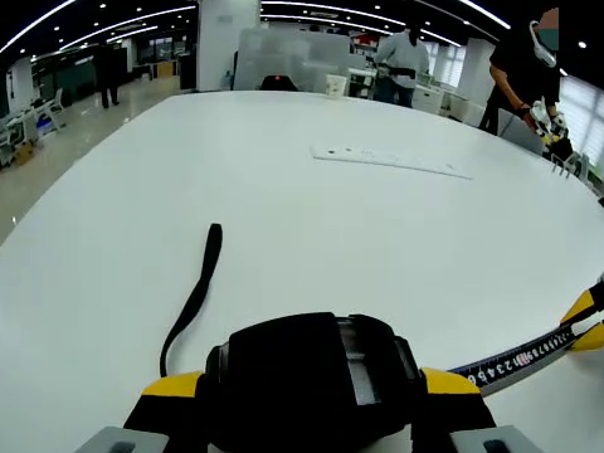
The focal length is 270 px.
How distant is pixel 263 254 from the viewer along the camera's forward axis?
0.232m

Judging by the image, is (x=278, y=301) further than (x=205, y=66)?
No

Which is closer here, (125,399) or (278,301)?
(125,399)

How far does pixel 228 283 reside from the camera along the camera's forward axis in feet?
0.667

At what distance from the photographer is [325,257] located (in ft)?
0.769

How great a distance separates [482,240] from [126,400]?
392 millimetres

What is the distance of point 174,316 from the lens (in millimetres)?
175

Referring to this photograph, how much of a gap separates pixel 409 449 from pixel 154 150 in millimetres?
530

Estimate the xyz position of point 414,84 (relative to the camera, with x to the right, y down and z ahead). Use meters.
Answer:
(1.124, -1.492, 2.287)

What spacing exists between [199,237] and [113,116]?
14.098 feet

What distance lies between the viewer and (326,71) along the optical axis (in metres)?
0.933

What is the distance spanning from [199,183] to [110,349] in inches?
9.15

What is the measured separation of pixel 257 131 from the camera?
49.2 centimetres

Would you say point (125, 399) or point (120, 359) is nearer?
point (125, 399)

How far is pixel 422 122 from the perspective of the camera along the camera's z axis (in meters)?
0.769

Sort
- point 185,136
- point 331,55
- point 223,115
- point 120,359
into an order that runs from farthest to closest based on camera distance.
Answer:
point 331,55 → point 223,115 → point 185,136 → point 120,359

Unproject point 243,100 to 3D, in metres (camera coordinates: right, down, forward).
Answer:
(-0.184, -0.394, 0.746)

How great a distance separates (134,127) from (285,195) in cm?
51.9

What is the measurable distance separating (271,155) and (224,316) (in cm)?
28.3

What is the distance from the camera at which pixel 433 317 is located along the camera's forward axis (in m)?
0.187

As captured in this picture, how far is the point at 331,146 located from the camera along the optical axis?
0.453m

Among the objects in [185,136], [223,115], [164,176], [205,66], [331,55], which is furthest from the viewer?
[205,66]

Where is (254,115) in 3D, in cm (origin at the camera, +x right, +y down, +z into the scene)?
(-11.6, -27.1, 59.9)
